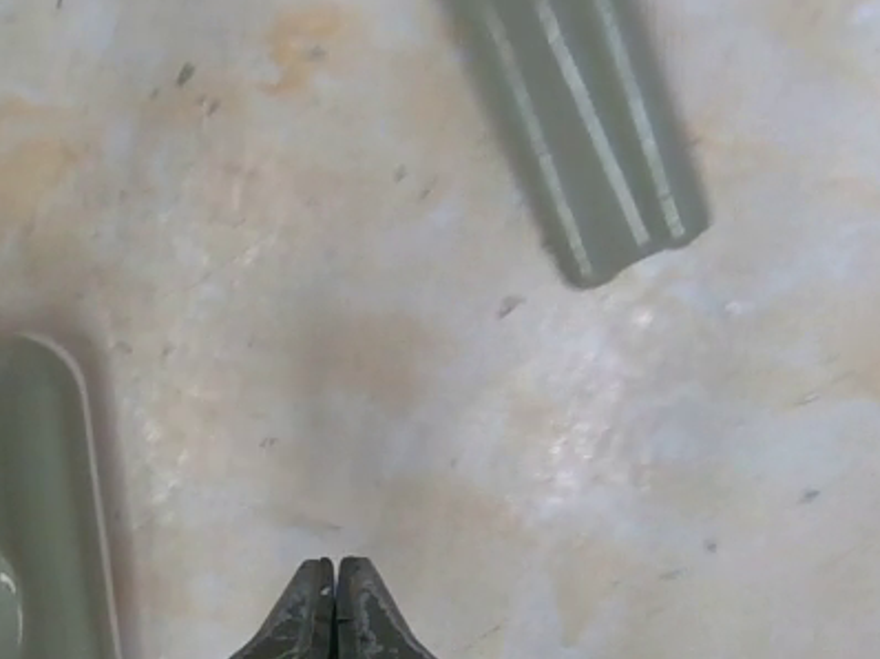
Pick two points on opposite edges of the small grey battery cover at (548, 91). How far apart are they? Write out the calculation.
Physical size ~ 2.6 cm
Edge pixels: (489, 113), (653, 53)
Size in the image = sqrt((653 - 489)**2 + (113 - 53)**2) = 175 px
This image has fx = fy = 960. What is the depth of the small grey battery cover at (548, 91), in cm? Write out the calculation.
Distance from the camera = focal length * physical size / size in the image = 960 * 2.6 / 175 = 14.3 cm
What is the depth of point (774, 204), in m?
0.15
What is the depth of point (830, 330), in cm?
15.3
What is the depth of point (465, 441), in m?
0.16
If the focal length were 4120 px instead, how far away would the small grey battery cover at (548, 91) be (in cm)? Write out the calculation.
Distance from the camera = focal length * physical size / size in the image = 4120 * 2.6 / 175 = 61.2 cm
